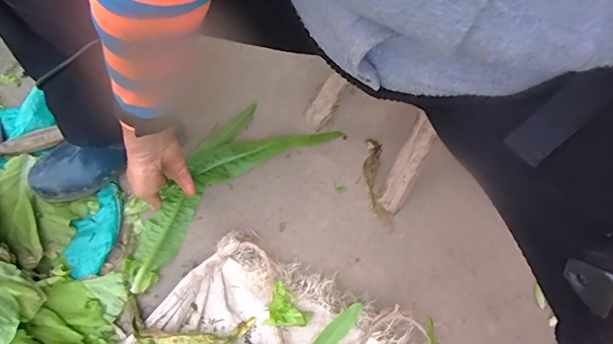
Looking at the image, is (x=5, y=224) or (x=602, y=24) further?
(x=5, y=224)

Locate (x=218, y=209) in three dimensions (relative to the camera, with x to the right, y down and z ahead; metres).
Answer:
(-0.137, 0.058, 0.671)

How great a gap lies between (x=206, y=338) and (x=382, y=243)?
0.947 ft

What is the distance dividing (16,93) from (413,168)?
662 millimetres

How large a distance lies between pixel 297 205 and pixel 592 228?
1.441 feet

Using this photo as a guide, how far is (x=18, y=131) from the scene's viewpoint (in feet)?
2.21

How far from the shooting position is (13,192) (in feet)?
2.06

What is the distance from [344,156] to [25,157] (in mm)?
499

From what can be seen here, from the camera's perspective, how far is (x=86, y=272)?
609 mm

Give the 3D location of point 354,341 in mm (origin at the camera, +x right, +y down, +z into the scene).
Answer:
(61, 219, 558)

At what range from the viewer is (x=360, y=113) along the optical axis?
0.76 metres

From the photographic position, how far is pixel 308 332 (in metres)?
0.58

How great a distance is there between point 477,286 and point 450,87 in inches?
16.20

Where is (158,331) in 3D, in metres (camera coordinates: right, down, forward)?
(-0.190, 0.205, 0.558)

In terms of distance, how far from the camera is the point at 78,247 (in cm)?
62.0

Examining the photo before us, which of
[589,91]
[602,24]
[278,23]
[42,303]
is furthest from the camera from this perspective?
[42,303]

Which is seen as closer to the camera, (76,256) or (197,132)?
(76,256)

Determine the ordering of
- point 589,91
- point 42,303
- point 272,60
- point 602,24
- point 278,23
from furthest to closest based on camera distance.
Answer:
point 272,60, point 42,303, point 278,23, point 589,91, point 602,24

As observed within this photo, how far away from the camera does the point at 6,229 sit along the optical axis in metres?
0.60

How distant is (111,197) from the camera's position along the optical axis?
659 millimetres

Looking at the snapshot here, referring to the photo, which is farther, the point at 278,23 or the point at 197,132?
the point at 197,132

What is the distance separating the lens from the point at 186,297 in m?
0.60

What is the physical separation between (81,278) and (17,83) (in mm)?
373
